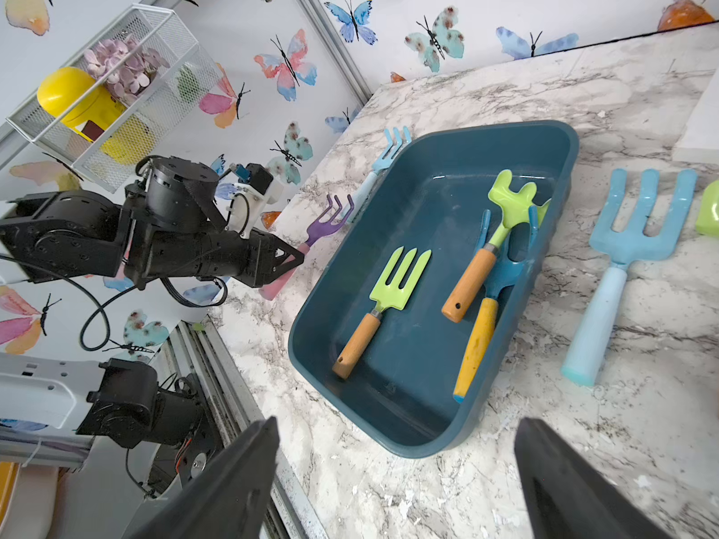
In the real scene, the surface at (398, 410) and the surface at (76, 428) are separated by 38.2 centimeters, point to point.
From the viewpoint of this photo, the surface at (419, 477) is 28.1 centimeters away.
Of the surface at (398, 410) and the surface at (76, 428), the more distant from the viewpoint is the surface at (76, 428).
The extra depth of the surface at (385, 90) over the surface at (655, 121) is 47.0 centimeters.
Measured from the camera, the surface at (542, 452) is 7.6 centimeters away.
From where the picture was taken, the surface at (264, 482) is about 9.2 centimeters away.
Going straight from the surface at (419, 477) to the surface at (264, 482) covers 24.1 centimeters.
